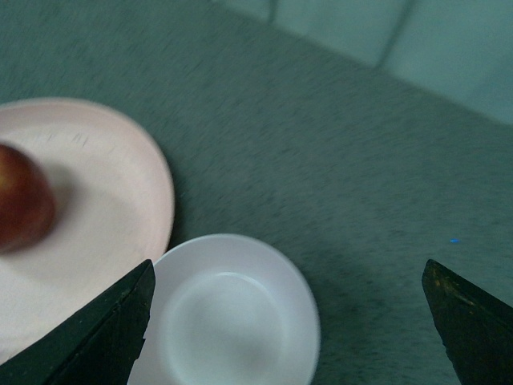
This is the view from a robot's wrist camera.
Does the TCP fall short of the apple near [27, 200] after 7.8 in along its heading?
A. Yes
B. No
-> B
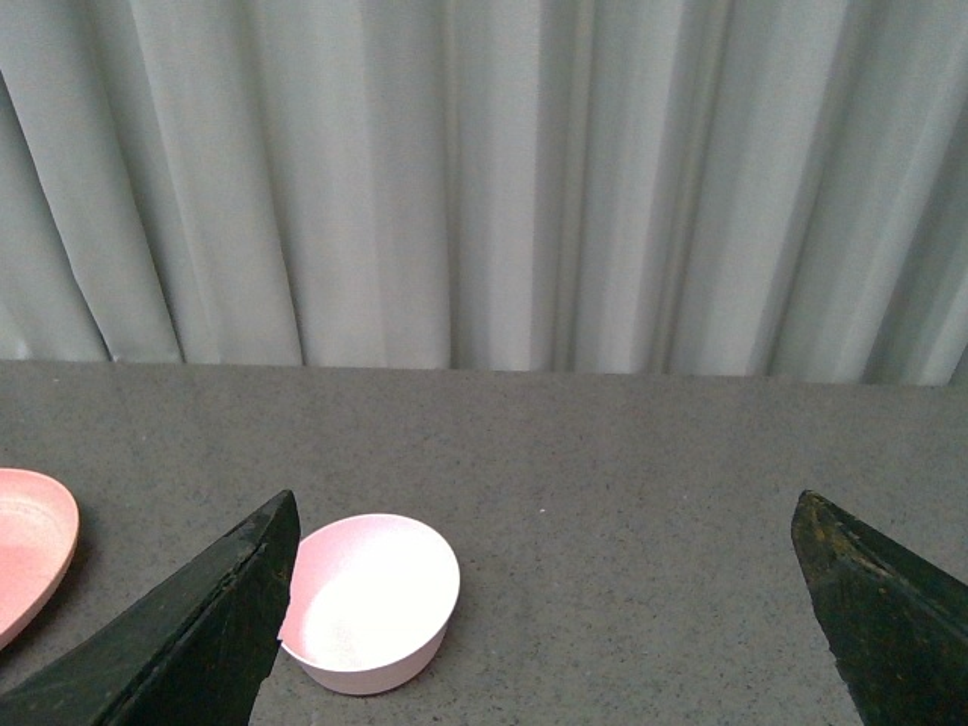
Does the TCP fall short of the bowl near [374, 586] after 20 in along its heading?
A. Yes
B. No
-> B
